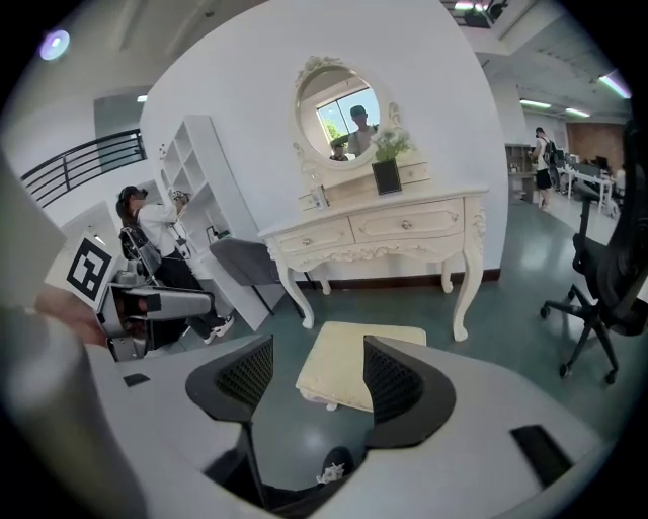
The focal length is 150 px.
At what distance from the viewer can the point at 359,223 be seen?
55.0cm

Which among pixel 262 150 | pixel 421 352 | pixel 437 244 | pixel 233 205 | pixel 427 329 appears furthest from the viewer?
pixel 233 205

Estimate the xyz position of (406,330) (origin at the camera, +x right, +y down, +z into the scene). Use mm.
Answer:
(258, 220, 402)

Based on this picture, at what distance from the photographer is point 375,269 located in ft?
3.664

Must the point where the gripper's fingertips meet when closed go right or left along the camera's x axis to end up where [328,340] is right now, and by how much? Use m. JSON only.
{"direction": "right", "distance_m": 0.032}

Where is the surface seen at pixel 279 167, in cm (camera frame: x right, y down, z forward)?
(-28.4, -62.5, 95.1)

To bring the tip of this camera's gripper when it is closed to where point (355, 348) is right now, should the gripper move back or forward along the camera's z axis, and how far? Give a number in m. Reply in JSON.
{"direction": "forward", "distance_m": 0.303}

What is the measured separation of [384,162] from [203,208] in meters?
1.914

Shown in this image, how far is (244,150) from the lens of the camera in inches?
38.18

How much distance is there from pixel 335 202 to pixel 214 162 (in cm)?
110.8

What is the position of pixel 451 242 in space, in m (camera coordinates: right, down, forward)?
(0.440, -0.052, 0.426)

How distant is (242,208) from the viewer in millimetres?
1218

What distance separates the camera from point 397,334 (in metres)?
0.403

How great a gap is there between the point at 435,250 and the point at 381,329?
327mm

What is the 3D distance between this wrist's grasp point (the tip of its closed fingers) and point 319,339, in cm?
44.0

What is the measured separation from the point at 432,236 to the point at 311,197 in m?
0.651

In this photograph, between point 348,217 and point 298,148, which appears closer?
point 348,217

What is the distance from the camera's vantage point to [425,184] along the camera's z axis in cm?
58.2

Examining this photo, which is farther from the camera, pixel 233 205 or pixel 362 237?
pixel 233 205

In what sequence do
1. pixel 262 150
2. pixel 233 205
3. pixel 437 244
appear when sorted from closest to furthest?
pixel 437 244, pixel 262 150, pixel 233 205

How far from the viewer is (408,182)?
61.2cm

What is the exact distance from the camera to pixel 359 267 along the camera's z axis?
1.162 meters

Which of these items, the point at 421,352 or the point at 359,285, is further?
the point at 359,285

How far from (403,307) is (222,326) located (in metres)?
1.631

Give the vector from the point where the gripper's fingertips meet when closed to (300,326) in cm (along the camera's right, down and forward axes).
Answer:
(-15.3, 47.6, 100.5)

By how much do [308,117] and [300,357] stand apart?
1489 millimetres

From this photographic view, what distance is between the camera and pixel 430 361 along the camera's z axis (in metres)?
0.049
